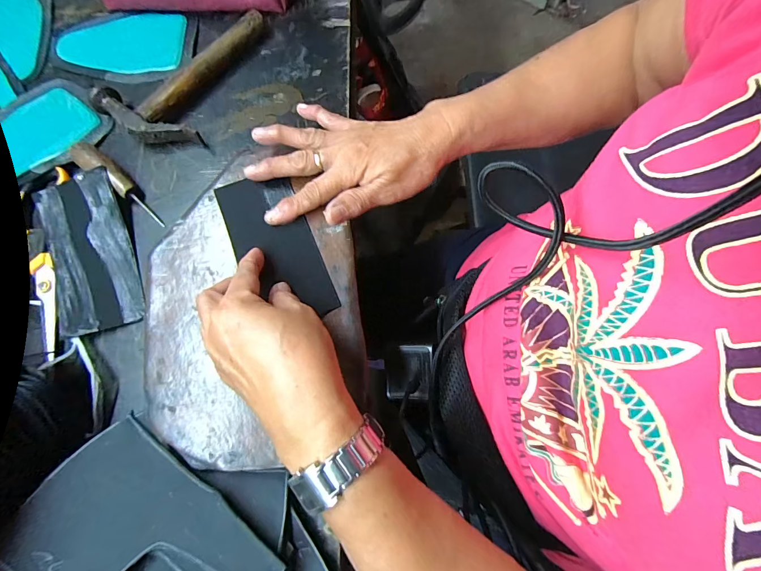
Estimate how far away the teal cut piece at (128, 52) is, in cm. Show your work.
Opposite edges: (53, 48), (184, 48)
True size ≈ 14.7 cm
Size in pixels = 184 - 53 = 131 px
Focal length ≈ 350 px
Distance = focal length × true size / size in pixels = 350 × 14.7 / 131 = 39.3 cm
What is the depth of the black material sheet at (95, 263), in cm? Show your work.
Opposite edges: (73, 176), (109, 329)
True size ≈ 14.1 cm
Size in pixels = √((109 - 73)² + (329 - 176)²) = 157 px
Distance = focal length × true size / size in pixels = 350 × 14.1 / 157 = 31.4 cm
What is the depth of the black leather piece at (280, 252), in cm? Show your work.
Opposite edges: (266, 181), (322, 318)
True size ≈ 12.7 cm
Size in pixels = √((322 - 266)² + (318 - 181)²) = 148 px
Distance = focal length × true size / size in pixels = 350 × 12.7 / 148 = 30.0 cm
